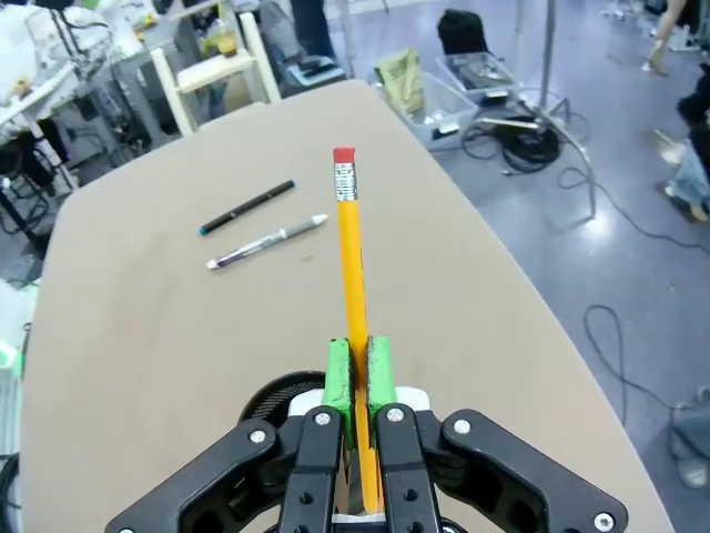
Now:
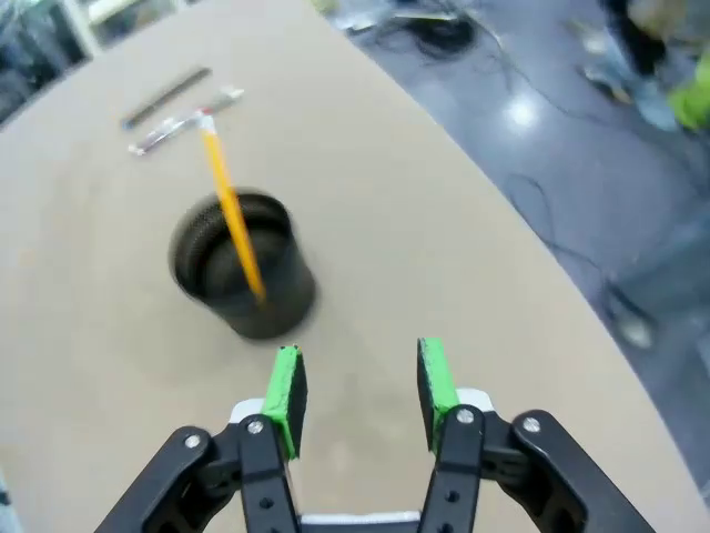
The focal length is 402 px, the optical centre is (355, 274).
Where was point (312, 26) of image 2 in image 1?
[406, 148]
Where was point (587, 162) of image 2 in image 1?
[661, 287]
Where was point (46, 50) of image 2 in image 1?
[134, 104]
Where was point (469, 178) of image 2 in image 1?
[557, 352]
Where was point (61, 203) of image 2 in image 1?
[124, 297]
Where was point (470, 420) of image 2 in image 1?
on the gripper
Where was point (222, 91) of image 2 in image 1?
[305, 214]
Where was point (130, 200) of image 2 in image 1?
[196, 316]
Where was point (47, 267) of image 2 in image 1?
[100, 361]
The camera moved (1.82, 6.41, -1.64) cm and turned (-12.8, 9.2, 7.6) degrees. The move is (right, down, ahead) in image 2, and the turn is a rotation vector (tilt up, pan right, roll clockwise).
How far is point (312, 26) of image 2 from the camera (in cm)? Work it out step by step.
Same point in image 1: (406, 148)
Lens distortion: too large to triangulate
Estimated depth: about 47.7 cm
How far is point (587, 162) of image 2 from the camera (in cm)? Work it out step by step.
Same point in image 1: (661, 287)
Lens distortion: too large to triangulate
Estimated depth: about 141.5 cm
